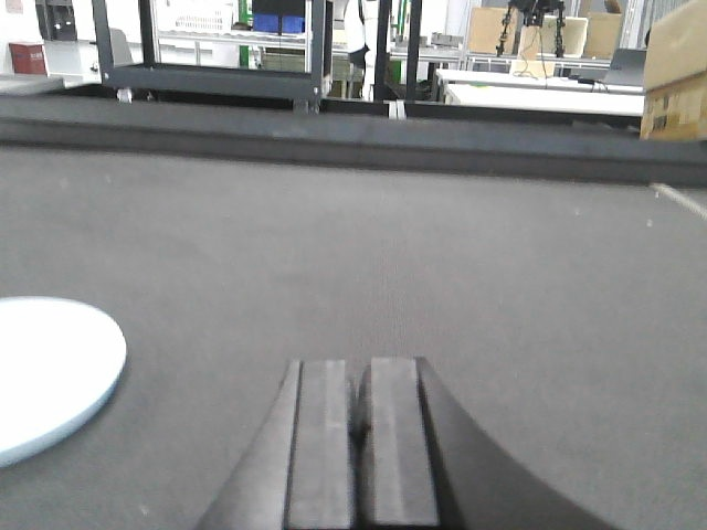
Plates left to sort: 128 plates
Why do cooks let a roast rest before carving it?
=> Resting lets the meat hold on to more of its juices when it's cut.
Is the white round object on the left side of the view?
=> Yes, it's on the left, partly cut off by the edge of the photo.
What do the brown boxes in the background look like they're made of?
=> Cardboard
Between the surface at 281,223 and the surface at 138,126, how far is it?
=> Roughly 43.1 cm
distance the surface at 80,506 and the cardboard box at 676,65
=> Roughly 123.7 cm
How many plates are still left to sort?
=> There are 128 plates left to sort.
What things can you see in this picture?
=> White round dish, gripper jaws, dark tabletop, cardboard boxes, shelves, white worktable
